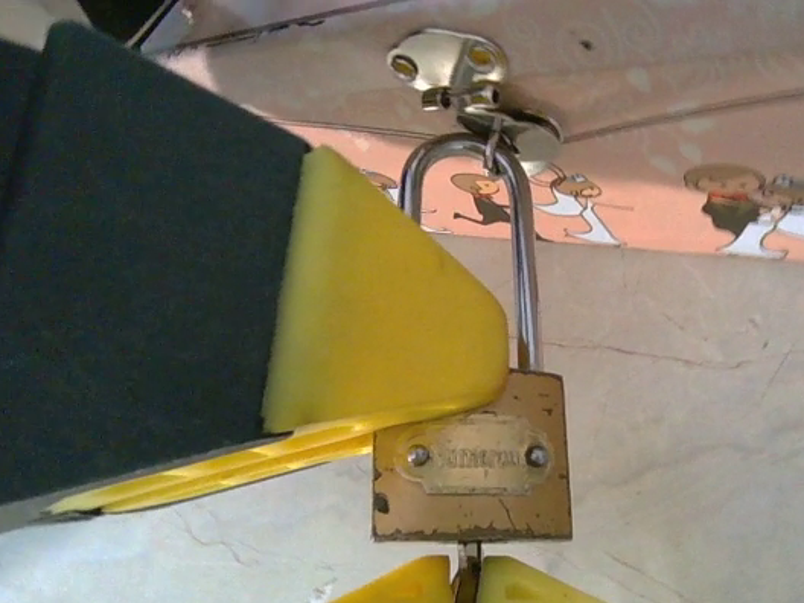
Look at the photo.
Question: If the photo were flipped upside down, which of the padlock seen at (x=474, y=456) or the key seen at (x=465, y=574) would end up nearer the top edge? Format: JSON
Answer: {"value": "the key"}

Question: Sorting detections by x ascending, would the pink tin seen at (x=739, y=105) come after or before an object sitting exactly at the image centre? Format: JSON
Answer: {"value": "after"}

